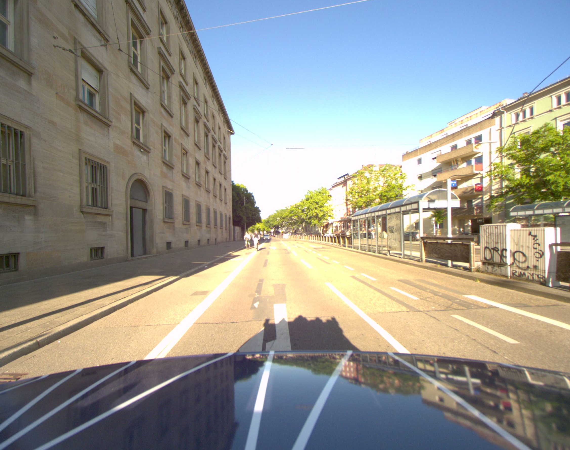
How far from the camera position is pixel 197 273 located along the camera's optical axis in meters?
9.92

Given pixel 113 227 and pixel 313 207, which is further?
pixel 313 207

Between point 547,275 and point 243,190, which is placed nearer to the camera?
point 547,275

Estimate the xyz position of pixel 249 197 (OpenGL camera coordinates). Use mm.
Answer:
(-10121, 7622, -63654)

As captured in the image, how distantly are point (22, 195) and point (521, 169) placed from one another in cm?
3473

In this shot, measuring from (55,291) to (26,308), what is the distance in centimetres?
145

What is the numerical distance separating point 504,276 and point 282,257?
10.9 m

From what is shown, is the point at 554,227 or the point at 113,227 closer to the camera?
the point at 113,227

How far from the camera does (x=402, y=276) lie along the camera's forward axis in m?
8.16

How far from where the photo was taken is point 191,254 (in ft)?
55.1

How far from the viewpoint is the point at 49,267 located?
23.3ft

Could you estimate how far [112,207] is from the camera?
33.6 feet

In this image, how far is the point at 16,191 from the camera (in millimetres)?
6400

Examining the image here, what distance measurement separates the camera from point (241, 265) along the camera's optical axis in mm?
11882

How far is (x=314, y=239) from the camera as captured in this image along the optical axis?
1332 inches

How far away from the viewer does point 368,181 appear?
4467 centimetres

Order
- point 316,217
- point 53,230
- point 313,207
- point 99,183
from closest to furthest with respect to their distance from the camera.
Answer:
1. point 53,230
2. point 99,183
3. point 313,207
4. point 316,217

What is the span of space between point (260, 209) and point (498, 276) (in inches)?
2244

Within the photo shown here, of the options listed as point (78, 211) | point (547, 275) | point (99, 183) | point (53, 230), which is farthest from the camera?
point (99, 183)

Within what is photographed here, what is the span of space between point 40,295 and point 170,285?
3126 mm

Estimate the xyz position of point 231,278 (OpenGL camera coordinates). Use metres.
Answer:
(-2.10, -2.04, -8.58)

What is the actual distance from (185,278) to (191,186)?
14.1 meters

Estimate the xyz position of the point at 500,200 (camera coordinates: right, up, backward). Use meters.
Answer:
(21.74, 2.47, -24.90)
